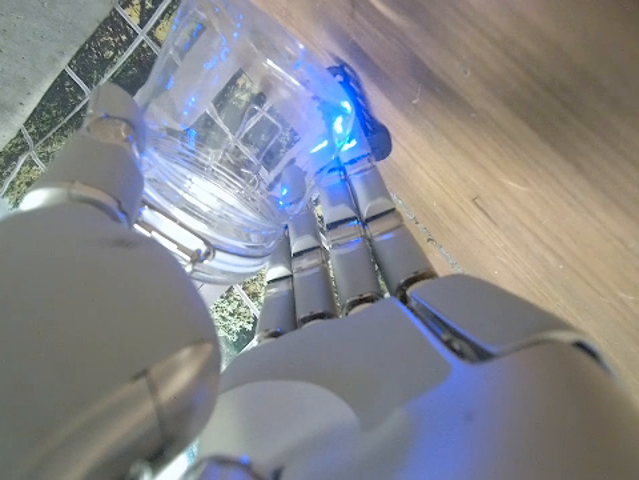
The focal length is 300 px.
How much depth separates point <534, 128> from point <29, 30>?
by 53.3 centimeters
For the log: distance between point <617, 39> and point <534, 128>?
Straight line: 4.3 centimeters.
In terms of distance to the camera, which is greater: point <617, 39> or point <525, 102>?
It's point <525, 102>.
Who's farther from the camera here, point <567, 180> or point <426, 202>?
Point <426, 202>, by depth.
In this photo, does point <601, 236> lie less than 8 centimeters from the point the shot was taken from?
No.
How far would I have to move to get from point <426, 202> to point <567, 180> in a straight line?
About 14.8 centimeters apart.
